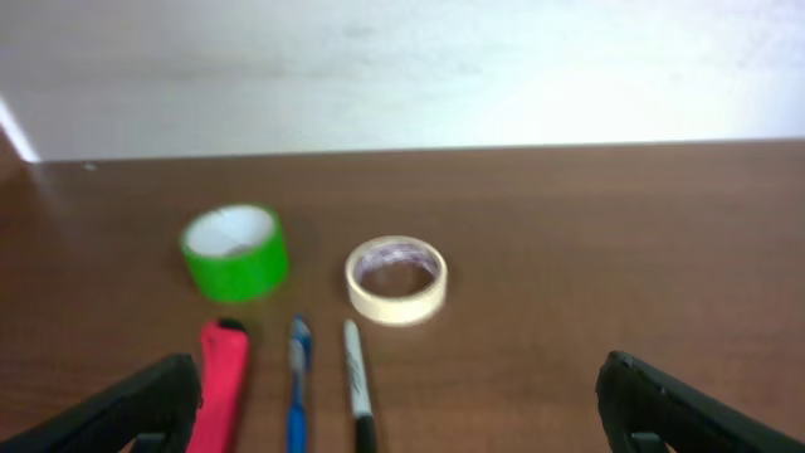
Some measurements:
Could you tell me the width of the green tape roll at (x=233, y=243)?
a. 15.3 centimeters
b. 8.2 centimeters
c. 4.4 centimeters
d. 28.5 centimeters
b
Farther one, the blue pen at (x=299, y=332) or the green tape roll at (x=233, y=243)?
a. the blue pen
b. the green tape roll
b
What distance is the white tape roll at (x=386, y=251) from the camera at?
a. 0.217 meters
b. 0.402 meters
b
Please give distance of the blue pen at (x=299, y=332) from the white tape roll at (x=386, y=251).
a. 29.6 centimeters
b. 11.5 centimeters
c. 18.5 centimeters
b
